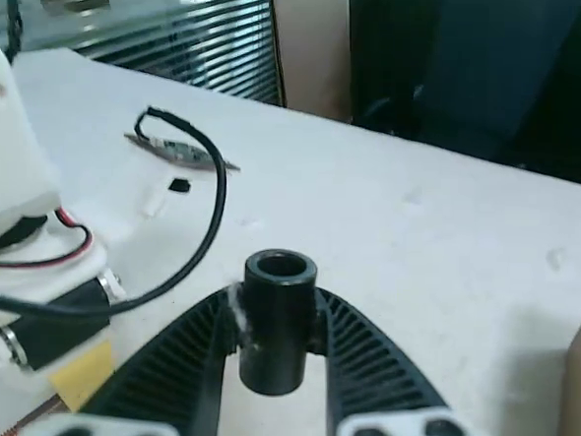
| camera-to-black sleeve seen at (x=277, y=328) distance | 11.8 cm |
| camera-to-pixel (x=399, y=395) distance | 8.7 cm |
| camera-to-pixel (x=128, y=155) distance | 42.4 cm |
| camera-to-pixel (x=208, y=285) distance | 28.8 cm |
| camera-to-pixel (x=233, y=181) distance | 39.0 cm |
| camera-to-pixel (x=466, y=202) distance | 36.9 cm |
